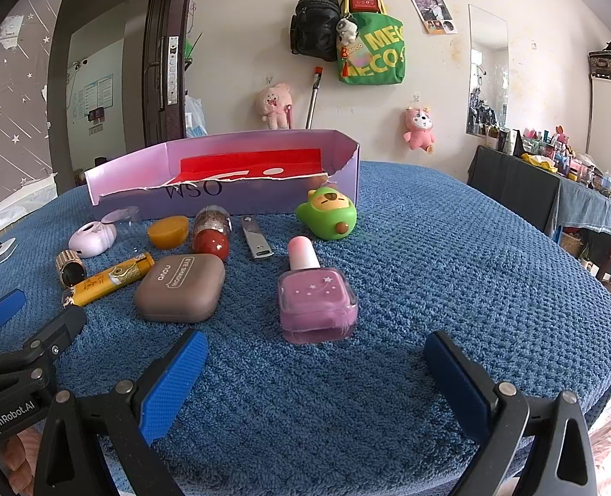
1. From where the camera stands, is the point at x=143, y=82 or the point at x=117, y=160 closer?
point at x=117, y=160
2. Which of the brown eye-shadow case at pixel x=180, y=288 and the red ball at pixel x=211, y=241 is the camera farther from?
red ball
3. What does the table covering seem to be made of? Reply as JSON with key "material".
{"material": "fabric"}
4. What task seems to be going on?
A gripper seems to be about to pick up one of the small items on the table.
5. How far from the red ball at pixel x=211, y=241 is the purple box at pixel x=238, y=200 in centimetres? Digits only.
8.6
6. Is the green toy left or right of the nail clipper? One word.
Right
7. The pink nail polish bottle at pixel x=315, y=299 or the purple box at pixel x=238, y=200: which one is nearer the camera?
pink nail polish bottle
